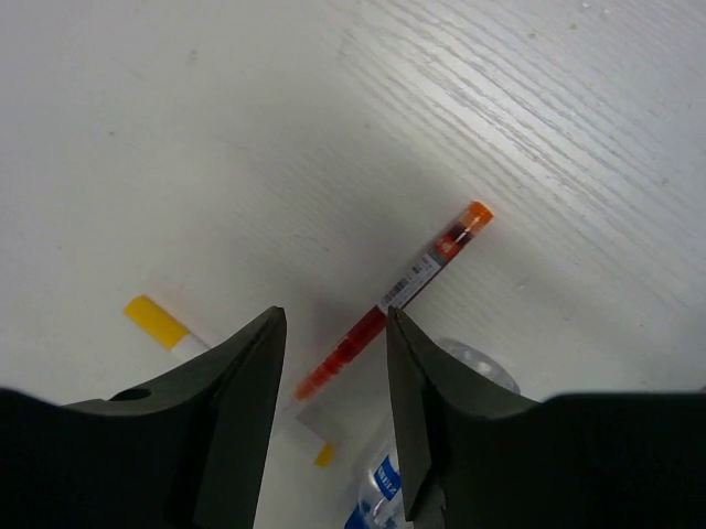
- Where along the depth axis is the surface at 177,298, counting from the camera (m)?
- 0.210 metres
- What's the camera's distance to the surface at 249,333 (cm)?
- 11.8 centimetres
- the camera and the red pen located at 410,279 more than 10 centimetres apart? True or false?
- true
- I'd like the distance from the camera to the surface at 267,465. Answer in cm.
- 22.4 centimetres
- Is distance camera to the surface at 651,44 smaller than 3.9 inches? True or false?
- false
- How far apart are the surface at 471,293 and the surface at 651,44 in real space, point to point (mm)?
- 110 millimetres
